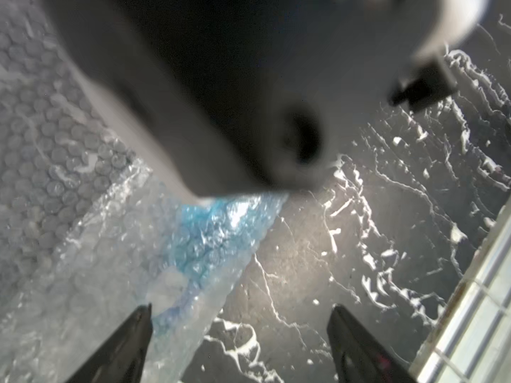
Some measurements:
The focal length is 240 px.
- fingertip-to-bubble wrap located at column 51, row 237 distance: 14.7 cm
